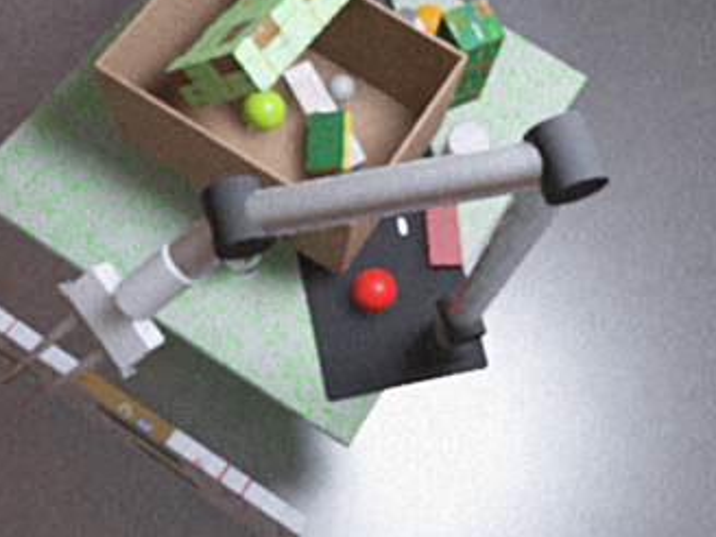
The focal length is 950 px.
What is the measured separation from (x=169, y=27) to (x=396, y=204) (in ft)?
2.29

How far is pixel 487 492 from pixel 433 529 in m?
0.14

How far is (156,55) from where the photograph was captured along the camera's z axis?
54.71 inches

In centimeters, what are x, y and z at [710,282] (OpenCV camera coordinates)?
(81.6, 3.3, 217.5)

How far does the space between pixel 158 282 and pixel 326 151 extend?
1.851 ft

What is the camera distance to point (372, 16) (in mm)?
1341

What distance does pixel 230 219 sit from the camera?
852 mm

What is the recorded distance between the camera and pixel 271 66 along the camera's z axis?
47.60 inches

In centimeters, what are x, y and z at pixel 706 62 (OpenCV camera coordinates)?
(88.7, -52.5, 236.2)

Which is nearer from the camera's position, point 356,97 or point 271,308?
point 271,308

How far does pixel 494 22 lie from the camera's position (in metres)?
1.35

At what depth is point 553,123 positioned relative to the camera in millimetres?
769

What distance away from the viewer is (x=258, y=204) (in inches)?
33.56

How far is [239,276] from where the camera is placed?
140.5cm

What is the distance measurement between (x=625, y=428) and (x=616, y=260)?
382 mm

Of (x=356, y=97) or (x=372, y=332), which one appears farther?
(x=356, y=97)
